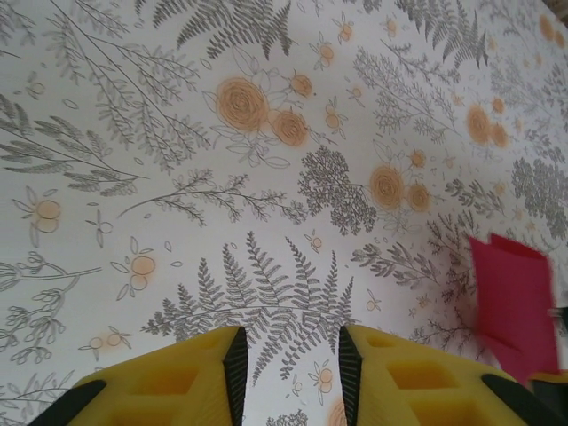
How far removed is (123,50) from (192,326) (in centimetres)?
17.7

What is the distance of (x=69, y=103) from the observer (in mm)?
196

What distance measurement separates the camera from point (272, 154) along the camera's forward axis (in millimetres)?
257

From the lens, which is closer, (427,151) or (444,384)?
(444,384)

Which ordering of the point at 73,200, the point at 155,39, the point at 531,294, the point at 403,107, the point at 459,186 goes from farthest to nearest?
the point at 459,186, the point at 403,107, the point at 531,294, the point at 155,39, the point at 73,200

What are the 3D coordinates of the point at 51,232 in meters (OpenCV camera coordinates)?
(-0.127, 0.010, 0.185)

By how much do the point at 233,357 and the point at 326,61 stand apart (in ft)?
0.894

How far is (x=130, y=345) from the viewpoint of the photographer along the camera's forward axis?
197 mm

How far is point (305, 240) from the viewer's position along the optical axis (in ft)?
0.863

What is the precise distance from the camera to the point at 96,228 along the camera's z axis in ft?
0.641

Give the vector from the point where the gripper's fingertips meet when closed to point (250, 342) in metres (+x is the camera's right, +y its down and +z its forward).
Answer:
(-0.026, 0.052, 0.139)

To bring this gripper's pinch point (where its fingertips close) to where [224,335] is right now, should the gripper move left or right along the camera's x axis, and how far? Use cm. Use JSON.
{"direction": "left", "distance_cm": 1.7}

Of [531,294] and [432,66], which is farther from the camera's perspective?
[432,66]

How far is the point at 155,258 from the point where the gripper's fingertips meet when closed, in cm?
14.2

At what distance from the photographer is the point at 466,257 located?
0.357 m

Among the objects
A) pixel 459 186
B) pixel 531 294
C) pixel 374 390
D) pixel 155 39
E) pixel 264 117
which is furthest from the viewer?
pixel 459 186

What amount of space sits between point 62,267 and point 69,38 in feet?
0.433

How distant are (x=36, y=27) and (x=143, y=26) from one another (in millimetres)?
58

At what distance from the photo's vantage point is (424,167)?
0.340 m

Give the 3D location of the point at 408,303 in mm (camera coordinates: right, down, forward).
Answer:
(109, 81, 309)

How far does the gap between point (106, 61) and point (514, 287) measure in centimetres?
34.7

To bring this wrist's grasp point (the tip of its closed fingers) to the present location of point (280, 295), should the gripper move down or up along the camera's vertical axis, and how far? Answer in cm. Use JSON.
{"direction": "down", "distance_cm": 2.5}

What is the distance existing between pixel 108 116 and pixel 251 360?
179 millimetres

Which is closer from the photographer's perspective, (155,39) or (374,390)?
(374,390)

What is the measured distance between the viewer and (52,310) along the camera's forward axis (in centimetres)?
18.1

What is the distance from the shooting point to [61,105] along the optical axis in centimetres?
19.4

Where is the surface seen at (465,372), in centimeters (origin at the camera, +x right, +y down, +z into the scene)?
(3.3, 3.0, 6.4)
